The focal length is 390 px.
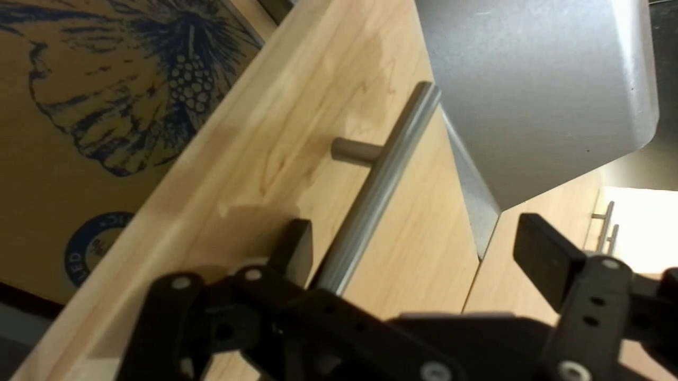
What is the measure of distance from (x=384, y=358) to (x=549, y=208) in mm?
606

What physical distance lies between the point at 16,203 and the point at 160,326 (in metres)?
0.14

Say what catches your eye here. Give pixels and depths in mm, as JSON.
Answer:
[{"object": "printed cardboard box", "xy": [96, 105], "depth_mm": 196}]

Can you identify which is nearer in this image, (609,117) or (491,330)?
(491,330)

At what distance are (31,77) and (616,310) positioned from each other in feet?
0.78

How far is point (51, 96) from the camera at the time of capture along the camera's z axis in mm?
184

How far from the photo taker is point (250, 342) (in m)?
0.12

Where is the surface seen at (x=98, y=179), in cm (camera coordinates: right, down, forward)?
(-12.4, -0.6, 19.9)

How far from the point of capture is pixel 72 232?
0.19m

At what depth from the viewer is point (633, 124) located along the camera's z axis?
1.099 ft

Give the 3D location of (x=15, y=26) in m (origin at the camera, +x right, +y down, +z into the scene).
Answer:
(-0.145, -0.074, 0.174)

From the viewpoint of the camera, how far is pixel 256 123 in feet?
0.41

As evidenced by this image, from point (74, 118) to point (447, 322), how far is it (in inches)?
7.70

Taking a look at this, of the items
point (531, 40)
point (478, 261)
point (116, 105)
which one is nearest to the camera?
point (116, 105)

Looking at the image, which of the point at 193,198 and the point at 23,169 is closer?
the point at 193,198

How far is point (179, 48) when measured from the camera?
0.730 ft

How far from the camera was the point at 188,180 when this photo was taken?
0.369 feet

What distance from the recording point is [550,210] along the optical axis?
59.9 centimetres
